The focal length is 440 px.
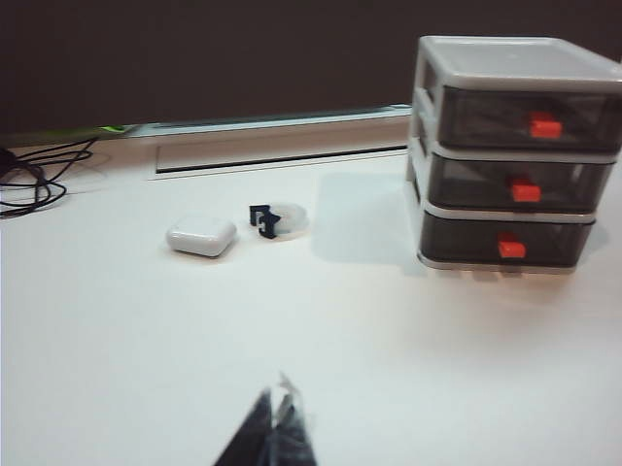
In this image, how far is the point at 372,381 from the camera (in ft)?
0.898

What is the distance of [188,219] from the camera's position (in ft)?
1.300

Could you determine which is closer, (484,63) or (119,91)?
(484,63)

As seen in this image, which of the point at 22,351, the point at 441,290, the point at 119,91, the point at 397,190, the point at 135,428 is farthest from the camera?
the point at 119,91

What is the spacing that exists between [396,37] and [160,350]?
1.851 ft

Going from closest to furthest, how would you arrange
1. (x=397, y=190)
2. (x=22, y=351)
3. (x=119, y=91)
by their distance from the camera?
(x=22, y=351), (x=397, y=190), (x=119, y=91)

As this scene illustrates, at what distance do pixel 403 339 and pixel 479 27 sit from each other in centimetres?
57.5

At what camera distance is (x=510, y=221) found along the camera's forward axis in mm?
344

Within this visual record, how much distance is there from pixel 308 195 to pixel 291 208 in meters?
0.054

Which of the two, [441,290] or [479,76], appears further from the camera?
[441,290]

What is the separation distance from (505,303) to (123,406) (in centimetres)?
27.1

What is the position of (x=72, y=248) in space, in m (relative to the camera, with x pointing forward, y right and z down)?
(0.394, -0.219, 0.012)

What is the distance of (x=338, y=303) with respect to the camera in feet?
1.096

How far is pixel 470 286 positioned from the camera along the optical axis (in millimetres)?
352

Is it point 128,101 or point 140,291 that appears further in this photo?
point 128,101

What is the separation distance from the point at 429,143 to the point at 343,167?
213 millimetres

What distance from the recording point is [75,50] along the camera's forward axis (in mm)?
569

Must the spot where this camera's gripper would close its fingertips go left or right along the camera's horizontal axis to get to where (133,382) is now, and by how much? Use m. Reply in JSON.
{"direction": "left", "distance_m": 0.104}

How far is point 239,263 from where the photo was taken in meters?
0.377

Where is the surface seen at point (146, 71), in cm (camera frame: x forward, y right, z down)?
(60.2, -23.5, -22.1)

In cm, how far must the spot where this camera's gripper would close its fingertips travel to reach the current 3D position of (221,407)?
18.0

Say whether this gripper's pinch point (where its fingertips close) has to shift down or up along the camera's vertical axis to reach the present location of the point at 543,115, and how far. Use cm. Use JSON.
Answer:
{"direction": "up", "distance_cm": 11.8}

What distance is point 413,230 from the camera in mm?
418

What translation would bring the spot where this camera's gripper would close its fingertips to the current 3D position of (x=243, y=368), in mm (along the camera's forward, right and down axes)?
(186, -39, 48)

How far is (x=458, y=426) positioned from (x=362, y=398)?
0.055 m

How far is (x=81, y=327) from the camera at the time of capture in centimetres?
31.2

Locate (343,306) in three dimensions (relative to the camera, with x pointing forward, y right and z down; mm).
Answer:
(332, 18, 54)
